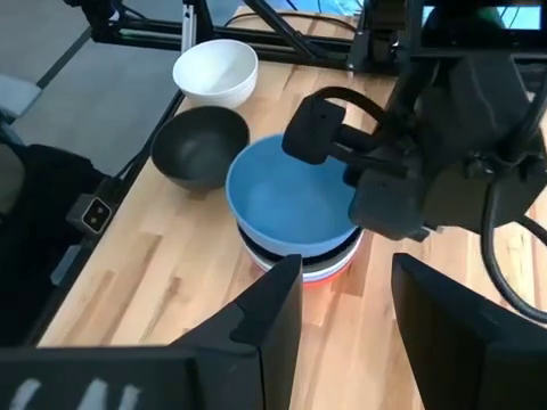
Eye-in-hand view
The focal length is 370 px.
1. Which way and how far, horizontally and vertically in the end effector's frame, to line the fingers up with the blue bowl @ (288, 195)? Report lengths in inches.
It's 1.7 inches left and 3.1 inches down.
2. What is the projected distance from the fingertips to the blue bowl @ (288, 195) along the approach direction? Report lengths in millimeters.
About 297 millimeters, forward only.
